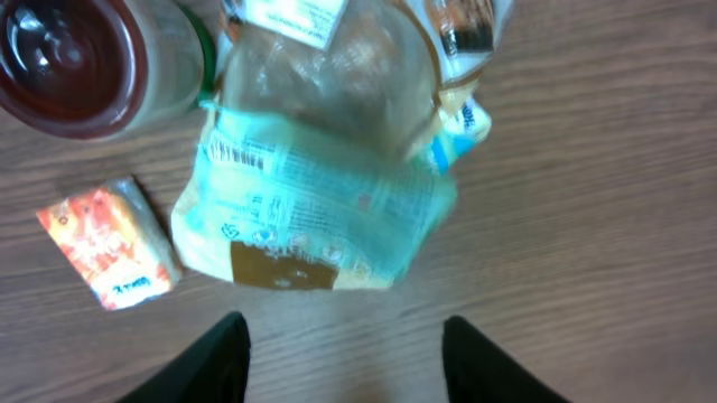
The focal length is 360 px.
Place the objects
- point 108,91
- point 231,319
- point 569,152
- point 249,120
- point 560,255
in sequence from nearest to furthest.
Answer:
1. point 231,319
2. point 108,91
3. point 249,120
4. point 569,152
5. point 560,255

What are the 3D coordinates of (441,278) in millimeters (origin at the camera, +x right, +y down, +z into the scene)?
(64, 58, 268)

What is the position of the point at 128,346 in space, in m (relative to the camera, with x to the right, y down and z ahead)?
(-0.174, 0.112, 0.276)

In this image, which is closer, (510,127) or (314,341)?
(510,127)

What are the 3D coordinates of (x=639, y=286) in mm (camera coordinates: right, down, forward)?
(219, 67, 278)

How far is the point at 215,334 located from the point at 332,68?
0.132 m

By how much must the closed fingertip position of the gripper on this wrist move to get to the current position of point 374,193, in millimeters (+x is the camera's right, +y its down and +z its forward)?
(9, -38, 79)

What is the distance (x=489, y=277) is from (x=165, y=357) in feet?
0.842

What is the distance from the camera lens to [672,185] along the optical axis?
24.9cm

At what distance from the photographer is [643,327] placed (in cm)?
29.3

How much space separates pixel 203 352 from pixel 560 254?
26.6 centimetres

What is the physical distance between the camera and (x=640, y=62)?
0.718 ft

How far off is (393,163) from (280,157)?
56 millimetres

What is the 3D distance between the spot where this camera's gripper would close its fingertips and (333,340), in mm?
204

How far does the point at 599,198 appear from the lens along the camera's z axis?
251 mm

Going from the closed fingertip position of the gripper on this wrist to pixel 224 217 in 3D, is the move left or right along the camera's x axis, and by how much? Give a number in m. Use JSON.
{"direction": "left", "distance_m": 0.066}

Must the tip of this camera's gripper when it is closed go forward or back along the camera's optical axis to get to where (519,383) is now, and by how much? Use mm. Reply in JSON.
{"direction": "back", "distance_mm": 35}

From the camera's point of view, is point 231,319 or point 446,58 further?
point 446,58

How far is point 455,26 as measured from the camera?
17.4cm

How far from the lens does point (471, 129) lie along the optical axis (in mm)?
201

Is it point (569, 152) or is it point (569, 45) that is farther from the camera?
point (569, 152)

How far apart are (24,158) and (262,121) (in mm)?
171

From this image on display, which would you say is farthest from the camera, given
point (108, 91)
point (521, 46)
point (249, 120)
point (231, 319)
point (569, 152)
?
point (569, 152)

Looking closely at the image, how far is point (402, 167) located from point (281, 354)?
0.191m

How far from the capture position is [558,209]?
0.252 m

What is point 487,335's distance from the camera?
289 mm

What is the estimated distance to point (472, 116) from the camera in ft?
0.654
